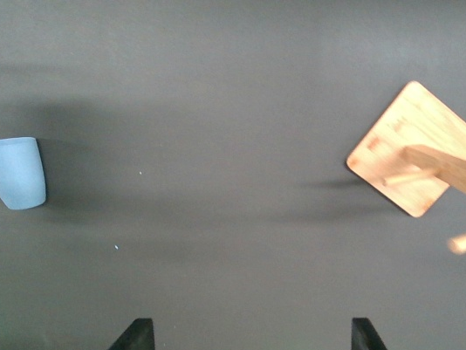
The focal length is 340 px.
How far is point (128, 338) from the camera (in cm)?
13.1
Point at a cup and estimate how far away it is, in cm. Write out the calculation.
Pixel: (17, 172)
Edges: (11, 137), (21, 209)
Span in pixels = √((21 - 11)² + (209 - 137)²) = 73 px
Physical span ≈ 11.8 cm
Distance from the camera = focal length × physical span / span in pixels = 340 × 11.8 / 73 = 55.0 cm
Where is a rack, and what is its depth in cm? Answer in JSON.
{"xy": [441, 167], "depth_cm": 40.7}
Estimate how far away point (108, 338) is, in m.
0.674
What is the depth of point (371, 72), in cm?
50.3
